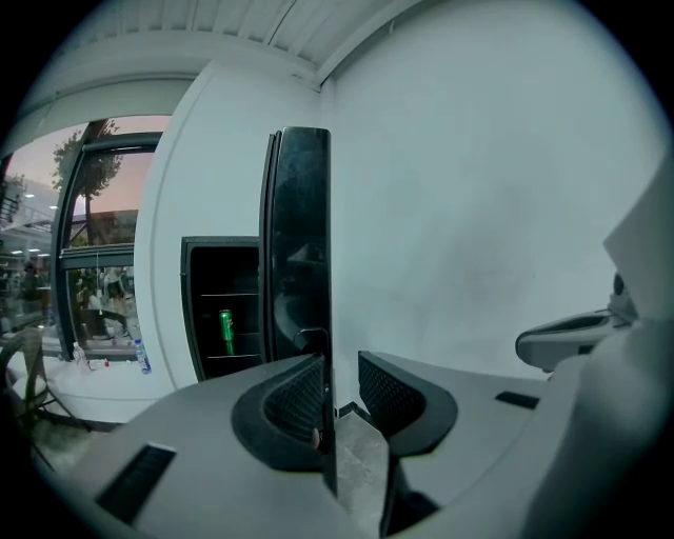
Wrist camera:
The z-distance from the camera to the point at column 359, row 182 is 75.1cm.
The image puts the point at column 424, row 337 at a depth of 52.5cm.
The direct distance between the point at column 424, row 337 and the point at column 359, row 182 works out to 76.7cm.
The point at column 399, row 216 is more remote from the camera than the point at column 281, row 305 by 49.6cm.
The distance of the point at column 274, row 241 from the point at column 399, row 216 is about 60.4cm.
